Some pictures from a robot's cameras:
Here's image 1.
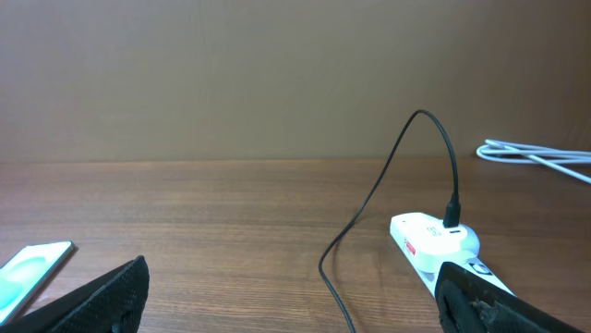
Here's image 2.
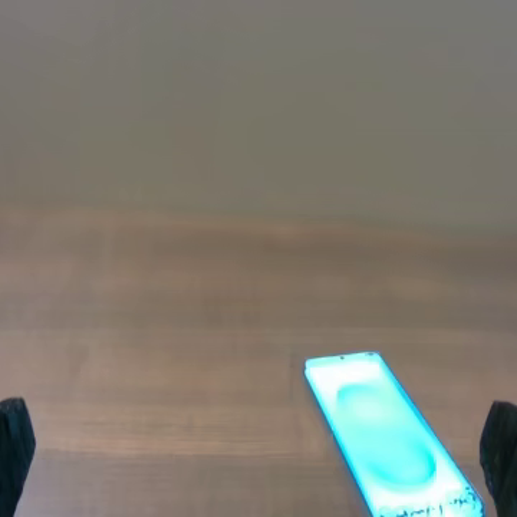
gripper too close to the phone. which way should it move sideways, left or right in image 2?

Left

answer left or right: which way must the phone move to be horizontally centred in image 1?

Right

